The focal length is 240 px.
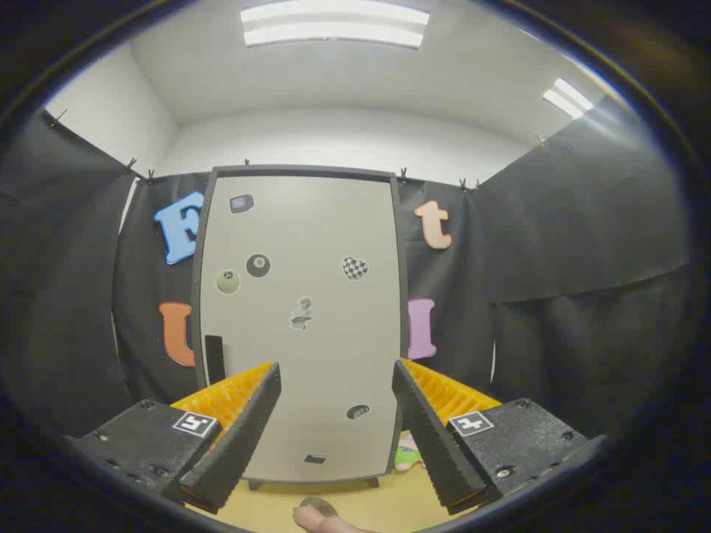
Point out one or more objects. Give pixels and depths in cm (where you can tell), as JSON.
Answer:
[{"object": "dark handle", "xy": [214, 357]}, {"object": "shoe cabinet", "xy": [302, 318], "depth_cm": 38.6}, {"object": "light wooden floor", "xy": [361, 507]}]

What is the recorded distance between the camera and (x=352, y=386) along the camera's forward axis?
379mm

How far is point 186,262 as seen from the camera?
0.90 meters

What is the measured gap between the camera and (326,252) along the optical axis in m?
0.42

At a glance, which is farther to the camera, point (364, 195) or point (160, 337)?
point (160, 337)

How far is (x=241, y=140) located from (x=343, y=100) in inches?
34.32

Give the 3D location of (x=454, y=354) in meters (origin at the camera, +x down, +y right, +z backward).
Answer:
(0.537, 0.548, -1.132)

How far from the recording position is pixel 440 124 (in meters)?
1.56

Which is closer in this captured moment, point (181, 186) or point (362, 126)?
point (181, 186)

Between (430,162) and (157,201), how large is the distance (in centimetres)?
171.2

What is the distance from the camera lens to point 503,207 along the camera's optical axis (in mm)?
862

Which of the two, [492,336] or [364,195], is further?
[492,336]

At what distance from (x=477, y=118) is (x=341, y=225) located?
6.924 ft

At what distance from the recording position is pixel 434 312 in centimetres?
117.0

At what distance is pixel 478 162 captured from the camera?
4.955 ft

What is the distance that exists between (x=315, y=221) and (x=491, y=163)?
185.1 centimetres

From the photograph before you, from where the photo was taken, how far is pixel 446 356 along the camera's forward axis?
1125mm

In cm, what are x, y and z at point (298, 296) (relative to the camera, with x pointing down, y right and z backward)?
(5.8, -9.6, -39.1)
